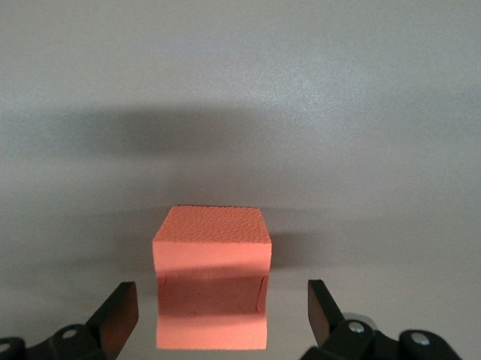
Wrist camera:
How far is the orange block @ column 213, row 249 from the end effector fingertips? Something like 3.3 centimeters.
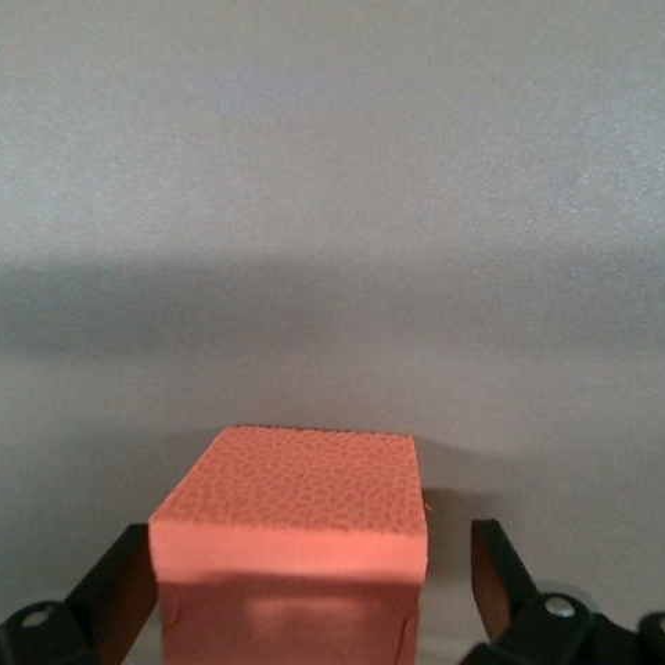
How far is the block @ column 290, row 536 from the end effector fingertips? Something like 5.3 centimeters.
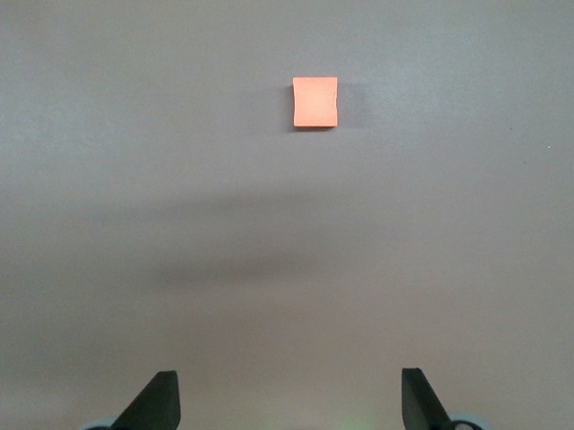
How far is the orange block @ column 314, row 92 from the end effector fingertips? Something like 44.8 centimeters.
